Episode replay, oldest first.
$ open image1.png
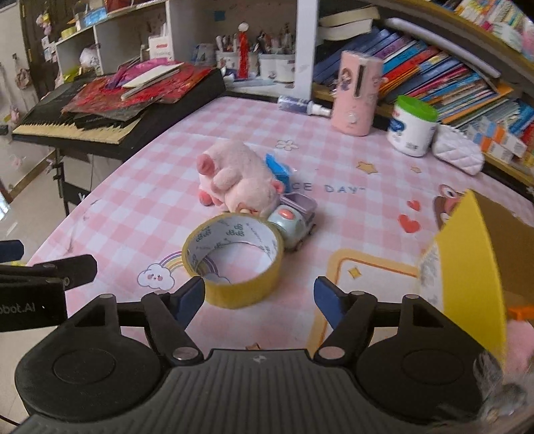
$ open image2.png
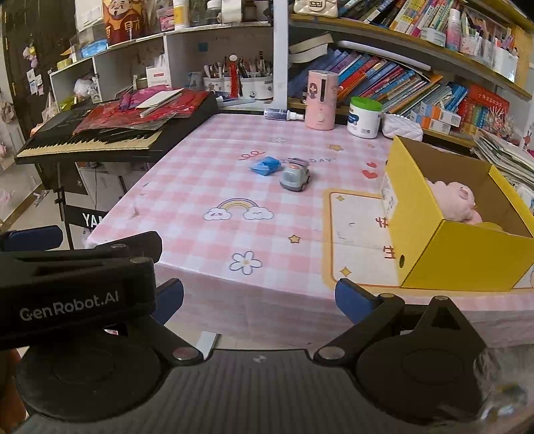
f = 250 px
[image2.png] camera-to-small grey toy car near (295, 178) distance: 16.4 in
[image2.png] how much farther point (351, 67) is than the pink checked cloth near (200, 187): 7.8 in
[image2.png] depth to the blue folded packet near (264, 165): 18.0 in
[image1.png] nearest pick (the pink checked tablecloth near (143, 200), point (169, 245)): point (169, 245)
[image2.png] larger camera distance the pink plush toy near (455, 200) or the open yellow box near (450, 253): the pink plush toy
